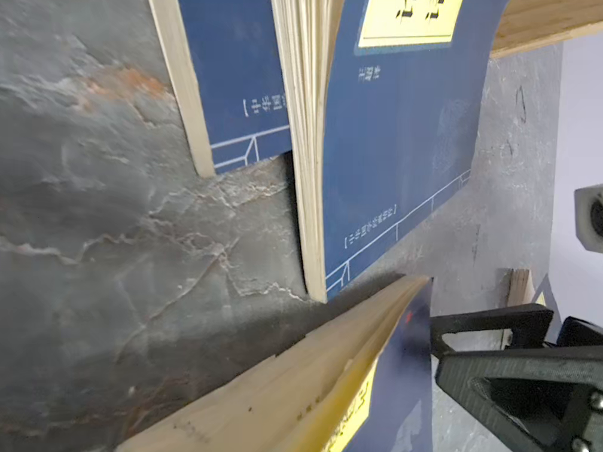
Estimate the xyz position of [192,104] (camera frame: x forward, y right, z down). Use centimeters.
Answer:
(11.9, -3.2, -3.2)

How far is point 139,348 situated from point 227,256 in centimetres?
4.1

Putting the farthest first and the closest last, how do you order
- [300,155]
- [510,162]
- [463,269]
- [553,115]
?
1. [553,115]
2. [510,162]
3. [463,269]
4. [300,155]

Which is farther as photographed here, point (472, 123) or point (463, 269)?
point (463, 269)

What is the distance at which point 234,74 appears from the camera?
0.126 meters

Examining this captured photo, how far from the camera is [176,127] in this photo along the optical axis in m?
0.123

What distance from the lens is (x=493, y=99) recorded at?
14.77 inches

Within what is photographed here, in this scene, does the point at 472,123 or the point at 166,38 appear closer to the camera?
the point at 166,38

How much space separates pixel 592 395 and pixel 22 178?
0.217m

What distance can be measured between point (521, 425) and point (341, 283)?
122 mm

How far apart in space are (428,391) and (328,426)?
0.127 metres

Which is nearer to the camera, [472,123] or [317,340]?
[317,340]

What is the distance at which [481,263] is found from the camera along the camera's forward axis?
1.168 ft

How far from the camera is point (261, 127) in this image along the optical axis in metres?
0.136

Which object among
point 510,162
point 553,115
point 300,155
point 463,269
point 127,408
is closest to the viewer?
point 127,408

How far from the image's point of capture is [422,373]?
224 mm

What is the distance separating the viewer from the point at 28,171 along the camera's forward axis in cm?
9.2

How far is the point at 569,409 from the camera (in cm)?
17.4

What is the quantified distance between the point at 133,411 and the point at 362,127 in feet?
0.397

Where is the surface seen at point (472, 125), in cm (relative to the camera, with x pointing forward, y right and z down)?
(27.7, 11.2, -6.1)

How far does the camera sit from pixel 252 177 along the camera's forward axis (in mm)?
147

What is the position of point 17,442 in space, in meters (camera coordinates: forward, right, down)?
(0.088, -0.066, 0.047)
